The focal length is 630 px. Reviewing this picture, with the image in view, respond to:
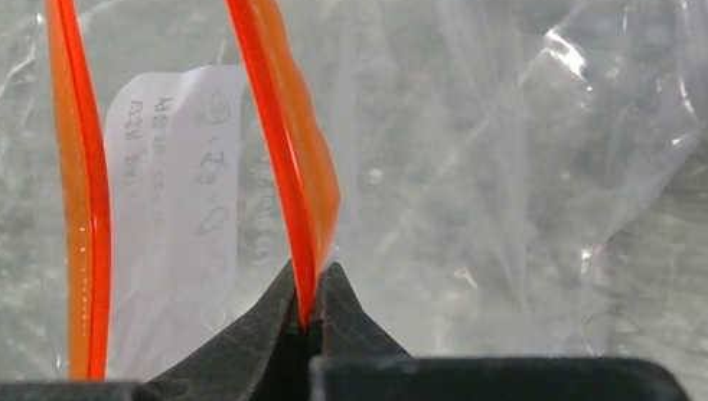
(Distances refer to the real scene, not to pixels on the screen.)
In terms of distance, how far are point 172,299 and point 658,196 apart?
0.922 ft

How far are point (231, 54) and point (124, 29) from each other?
0.271ft

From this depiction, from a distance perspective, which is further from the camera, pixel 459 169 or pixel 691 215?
pixel 459 169

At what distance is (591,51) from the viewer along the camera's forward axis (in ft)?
1.016

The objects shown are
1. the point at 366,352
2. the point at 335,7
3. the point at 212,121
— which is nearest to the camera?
the point at 366,352

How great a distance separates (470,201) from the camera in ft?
1.075

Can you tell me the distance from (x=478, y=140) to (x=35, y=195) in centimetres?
30.0

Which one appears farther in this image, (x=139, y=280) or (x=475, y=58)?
(x=139, y=280)

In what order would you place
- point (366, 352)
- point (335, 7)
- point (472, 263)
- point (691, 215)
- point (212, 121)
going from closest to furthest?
1. point (366, 352)
2. point (691, 215)
3. point (472, 263)
4. point (335, 7)
5. point (212, 121)

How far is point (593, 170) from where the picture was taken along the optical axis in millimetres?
309

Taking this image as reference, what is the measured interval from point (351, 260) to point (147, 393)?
12.26 inches

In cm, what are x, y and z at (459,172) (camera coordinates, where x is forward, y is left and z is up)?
(33.0, -5.5, 1.5)

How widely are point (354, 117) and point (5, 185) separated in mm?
261

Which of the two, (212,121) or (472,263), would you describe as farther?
(212,121)

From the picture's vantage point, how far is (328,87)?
0.354 m

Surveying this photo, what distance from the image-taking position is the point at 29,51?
42.7 centimetres

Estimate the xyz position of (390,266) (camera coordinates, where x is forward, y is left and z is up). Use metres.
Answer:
(0.341, -0.019, -0.035)

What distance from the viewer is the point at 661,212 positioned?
29.9cm

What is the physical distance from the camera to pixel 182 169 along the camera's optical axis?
39.2cm

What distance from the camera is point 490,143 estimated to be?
32.5 cm

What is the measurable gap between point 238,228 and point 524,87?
182 millimetres

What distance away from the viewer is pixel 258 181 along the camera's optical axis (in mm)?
369

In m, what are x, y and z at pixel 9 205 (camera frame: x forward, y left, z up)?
(0.430, 0.242, -0.003)
